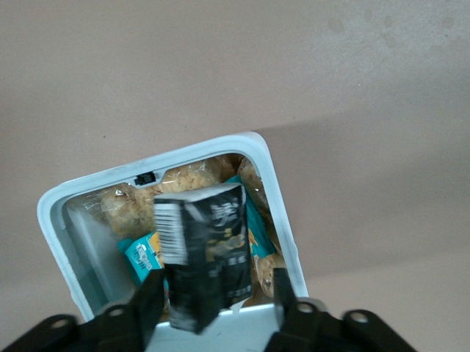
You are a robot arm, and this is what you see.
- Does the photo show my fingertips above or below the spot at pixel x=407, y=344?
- above
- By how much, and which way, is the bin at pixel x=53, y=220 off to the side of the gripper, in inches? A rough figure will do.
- 4 in to the left
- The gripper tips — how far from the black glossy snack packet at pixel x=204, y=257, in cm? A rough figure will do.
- 3 cm
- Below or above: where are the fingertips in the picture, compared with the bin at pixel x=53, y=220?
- below
